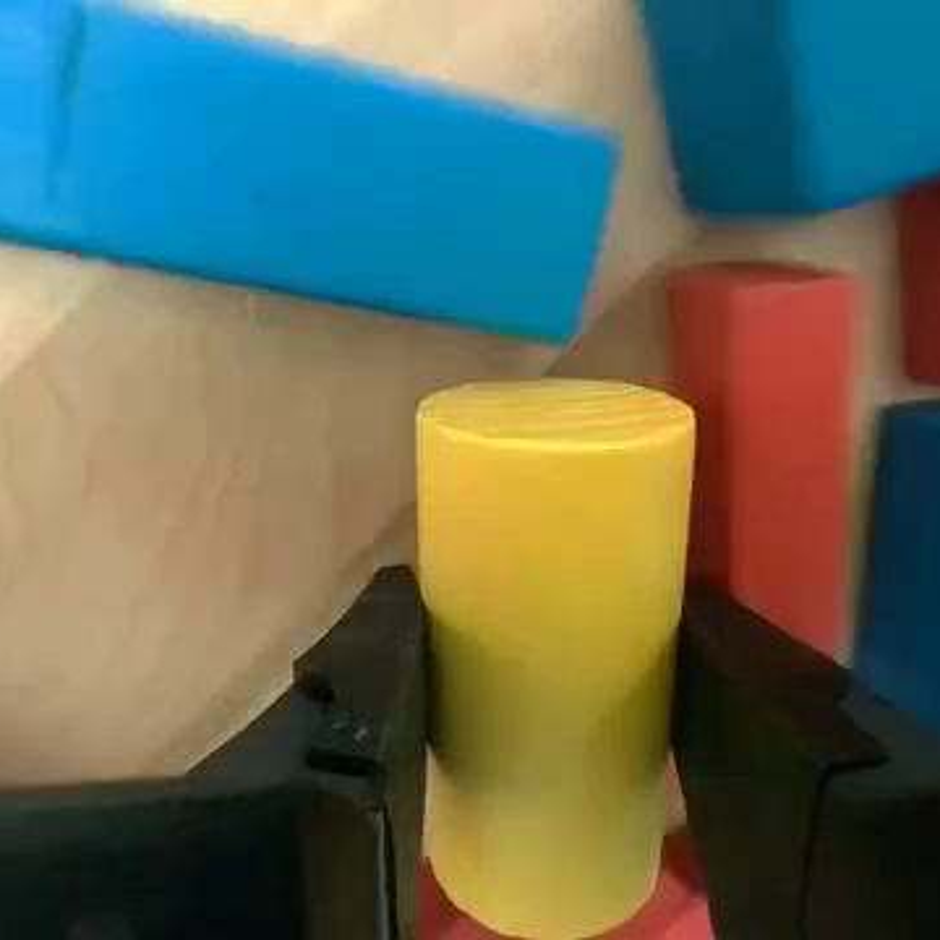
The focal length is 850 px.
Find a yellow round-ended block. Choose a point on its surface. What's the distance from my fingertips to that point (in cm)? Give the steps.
Where the fingertips would meet: pixel (542, 628), depth ~ 11.0 cm
Yellow round-ended block: pixel (552, 455), depth ~ 7.7 cm
Ahead = object depth - fingertip depth = 7.7 - 11.0 = -3.3 cm
Right of the fingertips ~ -0.2 cm
Down from the fingertips ~ -2.1 cm
Distance = sqrt(ahead**2 + right**2 + down**2) = sqrt((-3.3)**2 + (-0.2)**2 + (-2.1)**2) = 3.9 cm
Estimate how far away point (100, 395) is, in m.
0.103
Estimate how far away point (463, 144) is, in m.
0.091
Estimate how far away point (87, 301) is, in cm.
10.0
